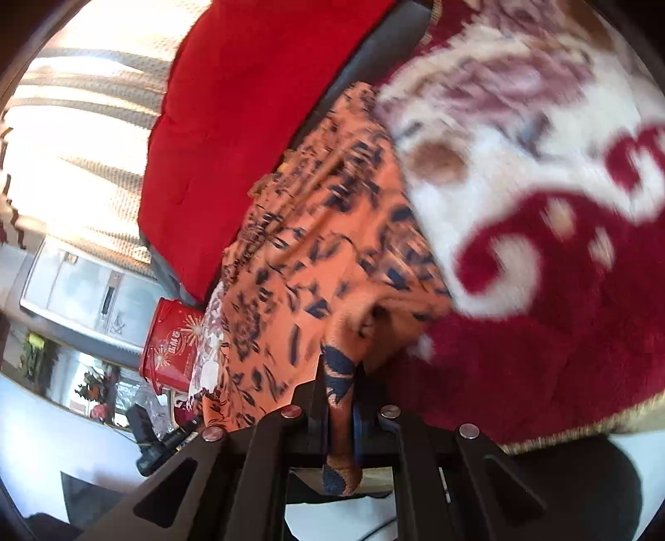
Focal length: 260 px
Q1. Now find how far the point at (206, 182) is from the point at (245, 440). In meters, please. Roughly is fine.
A1. Roughly 0.70 m

Q2. what is distance of the point at (175, 366) to the camera
In meters, please. Roughly is fine.
A2. Roughly 0.68 m

Q3. I wonder if the point at (207, 167) is further away from the camera than the point at (238, 132). True or false?
A3. True

